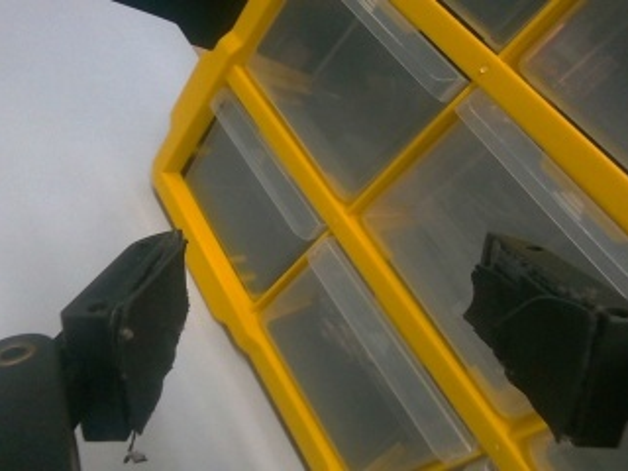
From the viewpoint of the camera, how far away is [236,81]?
254 millimetres

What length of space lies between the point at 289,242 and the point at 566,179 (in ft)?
0.455

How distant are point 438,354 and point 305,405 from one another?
0.091m

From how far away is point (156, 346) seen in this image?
78 mm

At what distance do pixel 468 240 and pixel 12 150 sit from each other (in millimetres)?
275

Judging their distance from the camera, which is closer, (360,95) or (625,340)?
(625,340)

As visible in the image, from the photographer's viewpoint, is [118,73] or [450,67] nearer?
[450,67]

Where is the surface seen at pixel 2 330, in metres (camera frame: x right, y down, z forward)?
(-0.150, 0.046, 0.194)

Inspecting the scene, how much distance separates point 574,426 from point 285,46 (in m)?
0.223

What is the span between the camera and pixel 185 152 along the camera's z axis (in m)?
0.293

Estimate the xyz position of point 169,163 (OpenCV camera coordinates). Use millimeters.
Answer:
(-103, -51, 296)

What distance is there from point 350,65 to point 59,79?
9.98 inches

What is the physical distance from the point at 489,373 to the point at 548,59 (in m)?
0.129

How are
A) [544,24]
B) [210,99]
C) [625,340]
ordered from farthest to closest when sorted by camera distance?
1. [210,99]
2. [544,24]
3. [625,340]

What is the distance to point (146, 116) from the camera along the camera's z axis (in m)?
0.366

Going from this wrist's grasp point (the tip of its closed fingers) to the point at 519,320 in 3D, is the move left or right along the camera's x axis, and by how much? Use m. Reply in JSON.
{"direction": "right", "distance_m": 0.039}

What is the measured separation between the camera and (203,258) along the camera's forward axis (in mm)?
277

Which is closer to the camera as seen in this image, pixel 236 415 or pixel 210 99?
pixel 236 415

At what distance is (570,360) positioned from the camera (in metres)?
0.076

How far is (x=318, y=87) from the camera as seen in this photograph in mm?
228

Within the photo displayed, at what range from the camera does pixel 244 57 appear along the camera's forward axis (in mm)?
254

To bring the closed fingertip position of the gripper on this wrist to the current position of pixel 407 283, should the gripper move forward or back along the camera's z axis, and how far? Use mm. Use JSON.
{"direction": "forward", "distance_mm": 95}

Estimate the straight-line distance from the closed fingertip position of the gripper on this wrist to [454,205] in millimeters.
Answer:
102

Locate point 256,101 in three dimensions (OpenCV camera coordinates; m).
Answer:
(-0.034, -0.079, 0.247)

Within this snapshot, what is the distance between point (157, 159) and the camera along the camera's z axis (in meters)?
0.302

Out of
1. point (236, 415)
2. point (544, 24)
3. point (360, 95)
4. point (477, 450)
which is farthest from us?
point (236, 415)

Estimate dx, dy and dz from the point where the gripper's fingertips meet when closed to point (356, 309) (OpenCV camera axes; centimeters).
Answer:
(1.9, 2.8, 10.1)
